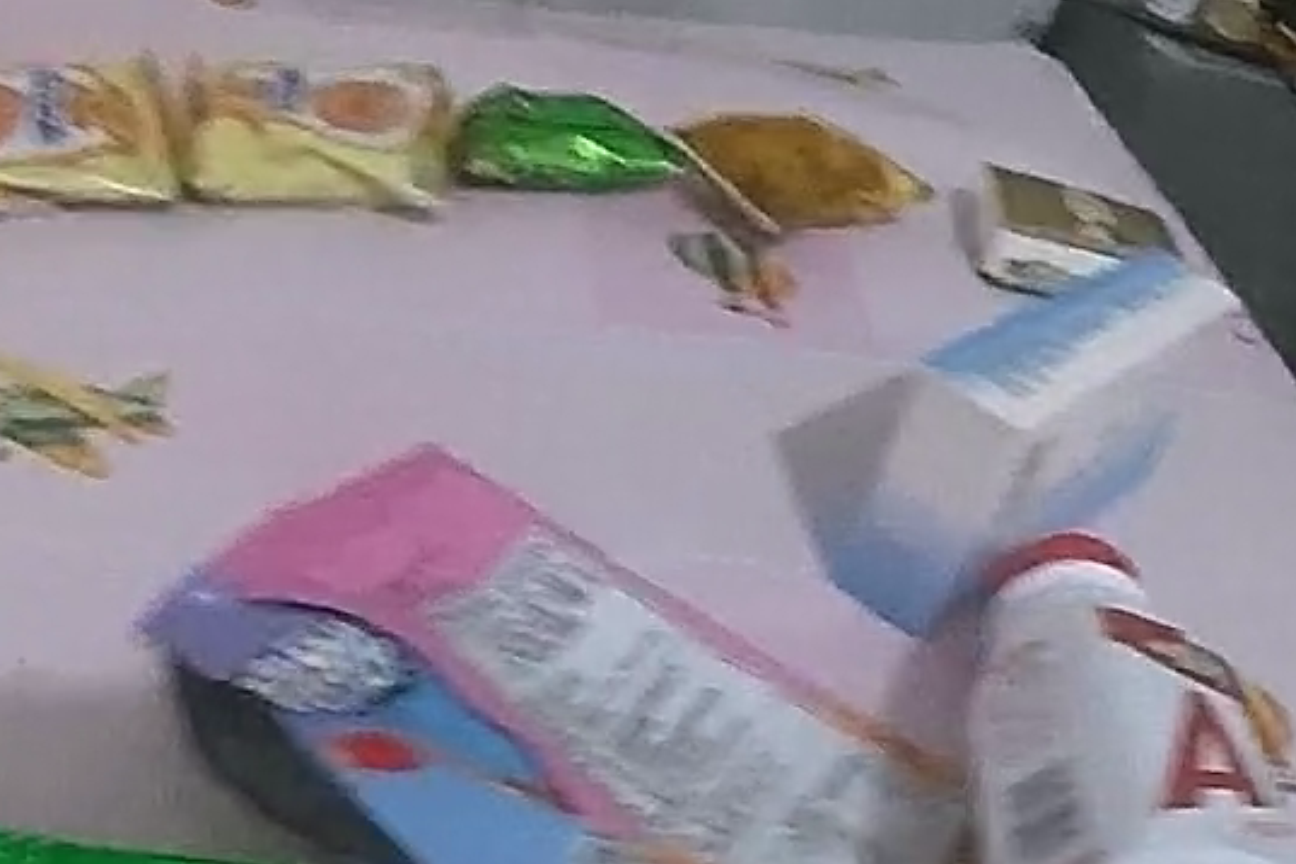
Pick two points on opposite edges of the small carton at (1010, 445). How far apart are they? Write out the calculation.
Real span ≈ 11.2 cm
Edge pixels: (816, 551), (1177, 356)
Span in the image = √((1177 - 816)² + (551 - 356)²) = 410 px
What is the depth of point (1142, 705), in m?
0.29
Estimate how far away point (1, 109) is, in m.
0.41
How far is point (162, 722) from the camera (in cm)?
29.5
